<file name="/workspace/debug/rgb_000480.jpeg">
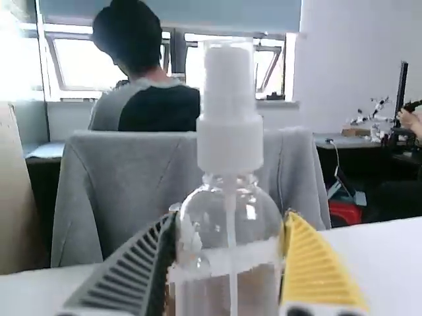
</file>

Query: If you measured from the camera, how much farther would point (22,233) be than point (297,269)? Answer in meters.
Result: 1.078
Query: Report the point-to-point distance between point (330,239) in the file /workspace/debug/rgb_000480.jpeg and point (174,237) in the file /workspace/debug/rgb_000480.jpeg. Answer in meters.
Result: 0.498
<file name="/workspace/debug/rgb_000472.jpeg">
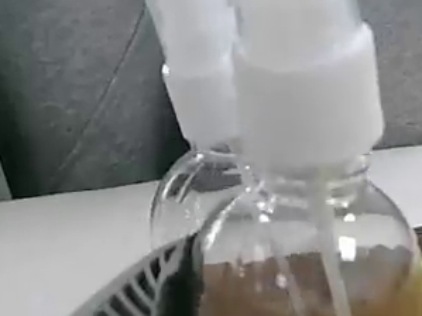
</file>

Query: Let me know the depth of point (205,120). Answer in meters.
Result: 0.146
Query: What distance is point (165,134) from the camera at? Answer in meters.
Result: 0.409
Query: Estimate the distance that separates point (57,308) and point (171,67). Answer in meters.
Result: 0.164
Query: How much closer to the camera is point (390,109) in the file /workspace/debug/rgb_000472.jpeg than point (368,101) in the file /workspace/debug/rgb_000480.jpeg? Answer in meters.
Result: 2.270
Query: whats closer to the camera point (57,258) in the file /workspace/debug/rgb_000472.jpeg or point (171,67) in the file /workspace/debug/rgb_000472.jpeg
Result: point (171,67) in the file /workspace/debug/rgb_000472.jpeg
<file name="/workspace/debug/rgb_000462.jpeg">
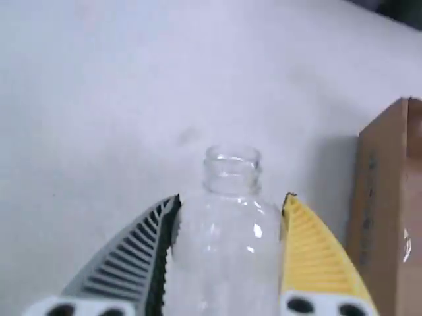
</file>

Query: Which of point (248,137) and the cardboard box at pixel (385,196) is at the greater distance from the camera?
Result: point (248,137)
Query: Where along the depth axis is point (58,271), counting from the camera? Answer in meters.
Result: 0.178
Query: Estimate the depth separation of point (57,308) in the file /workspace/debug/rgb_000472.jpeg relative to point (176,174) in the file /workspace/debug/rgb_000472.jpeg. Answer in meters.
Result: 0.113
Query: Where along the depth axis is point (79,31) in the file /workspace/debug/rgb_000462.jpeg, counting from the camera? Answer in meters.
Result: 0.272
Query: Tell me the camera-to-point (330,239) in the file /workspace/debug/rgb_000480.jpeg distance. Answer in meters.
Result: 0.540
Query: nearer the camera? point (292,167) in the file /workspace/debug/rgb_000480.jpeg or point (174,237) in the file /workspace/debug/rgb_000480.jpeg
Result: point (174,237) in the file /workspace/debug/rgb_000480.jpeg
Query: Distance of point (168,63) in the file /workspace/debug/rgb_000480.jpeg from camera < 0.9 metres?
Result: No
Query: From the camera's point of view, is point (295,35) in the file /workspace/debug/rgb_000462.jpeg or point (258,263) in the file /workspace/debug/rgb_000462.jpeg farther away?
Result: point (295,35) in the file /workspace/debug/rgb_000462.jpeg
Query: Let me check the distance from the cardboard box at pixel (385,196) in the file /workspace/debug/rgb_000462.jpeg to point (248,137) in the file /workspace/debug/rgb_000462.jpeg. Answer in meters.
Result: 0.106
